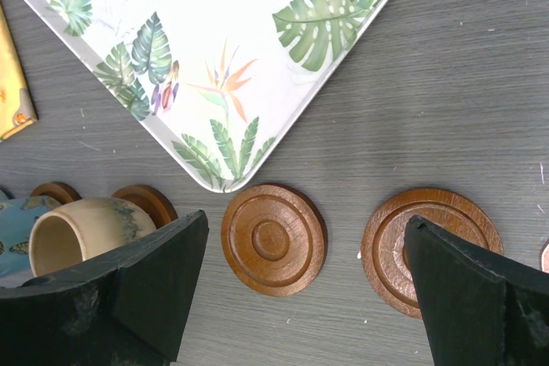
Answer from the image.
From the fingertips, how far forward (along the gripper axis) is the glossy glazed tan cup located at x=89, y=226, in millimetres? 84 mm
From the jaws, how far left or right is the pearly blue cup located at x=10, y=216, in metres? 0.324 m to the left
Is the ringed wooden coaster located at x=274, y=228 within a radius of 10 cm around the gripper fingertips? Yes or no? no
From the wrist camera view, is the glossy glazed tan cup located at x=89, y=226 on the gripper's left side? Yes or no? yes
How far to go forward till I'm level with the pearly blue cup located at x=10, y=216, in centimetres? 12.5 cm
